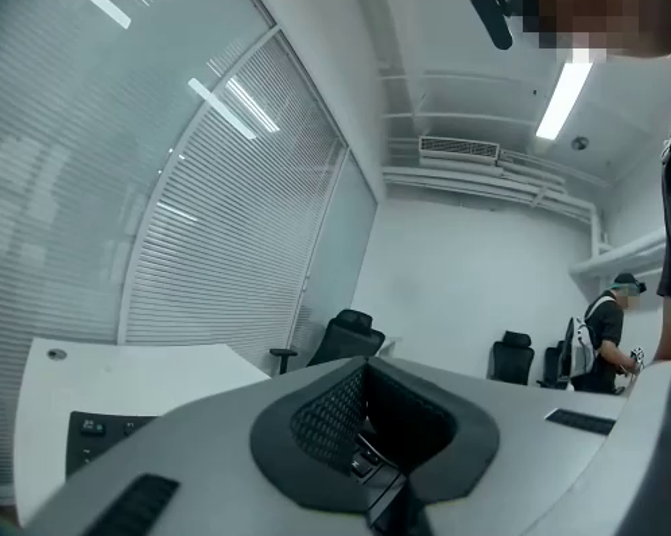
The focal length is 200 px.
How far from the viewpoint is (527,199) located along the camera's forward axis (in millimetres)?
1624

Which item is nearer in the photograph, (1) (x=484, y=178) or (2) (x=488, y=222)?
(1) (x=484, y=178)

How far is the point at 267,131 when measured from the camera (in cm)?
88.8

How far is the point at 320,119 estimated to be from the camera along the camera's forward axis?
1.173 meters

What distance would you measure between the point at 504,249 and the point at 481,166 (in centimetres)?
102.1

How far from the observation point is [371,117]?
1678 mm

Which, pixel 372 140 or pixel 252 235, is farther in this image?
pixel 372 140

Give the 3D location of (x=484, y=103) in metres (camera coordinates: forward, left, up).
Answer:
(1.354, -1.446, 1.681)

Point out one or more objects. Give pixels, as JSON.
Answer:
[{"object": "person", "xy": [602, 342]}]

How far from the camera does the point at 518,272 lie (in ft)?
5.920

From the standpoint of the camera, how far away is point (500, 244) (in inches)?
76.21

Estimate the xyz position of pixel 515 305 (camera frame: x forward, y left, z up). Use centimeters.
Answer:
(175.4, -200.1, -44.3)

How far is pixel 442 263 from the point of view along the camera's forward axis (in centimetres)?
212.6

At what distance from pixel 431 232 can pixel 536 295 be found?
149.6 cm

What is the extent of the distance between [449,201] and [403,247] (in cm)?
88.1

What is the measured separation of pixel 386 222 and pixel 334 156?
121.4 centimetres

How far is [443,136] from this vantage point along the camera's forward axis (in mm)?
2049
